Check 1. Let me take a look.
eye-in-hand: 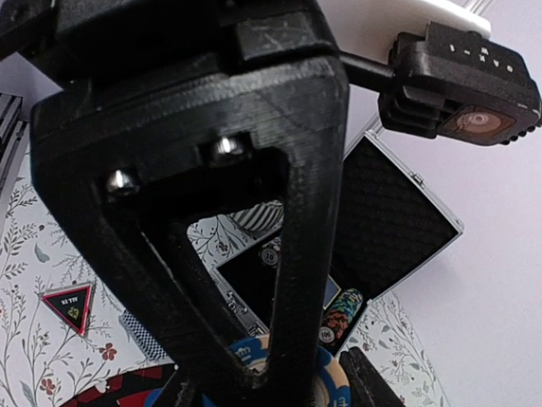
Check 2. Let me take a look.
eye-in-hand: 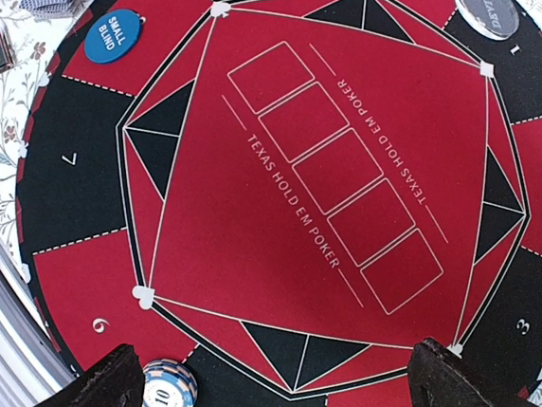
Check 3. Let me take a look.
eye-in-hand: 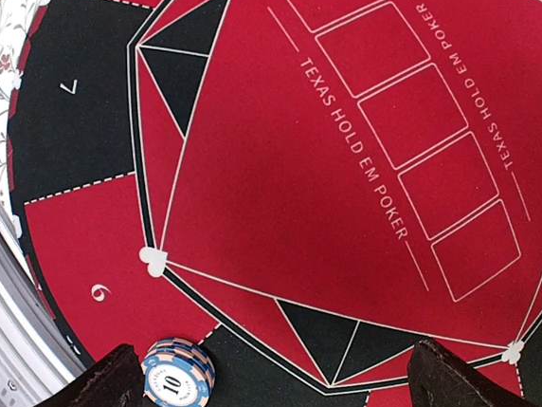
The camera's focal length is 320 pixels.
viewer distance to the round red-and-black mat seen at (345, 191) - 141 millimetres
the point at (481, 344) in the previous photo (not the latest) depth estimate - 177 millimetres
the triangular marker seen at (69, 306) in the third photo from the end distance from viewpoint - 287 millimetres
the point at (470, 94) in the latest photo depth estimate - 130 millimetres
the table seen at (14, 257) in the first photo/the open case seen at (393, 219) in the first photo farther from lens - the open case
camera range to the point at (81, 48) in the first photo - 44 millimetres
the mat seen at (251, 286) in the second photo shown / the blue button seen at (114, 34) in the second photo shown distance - 206 millimetres
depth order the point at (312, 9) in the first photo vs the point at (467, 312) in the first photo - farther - the point at (467, 312) in the first photo
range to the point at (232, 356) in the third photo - 154 millimetres
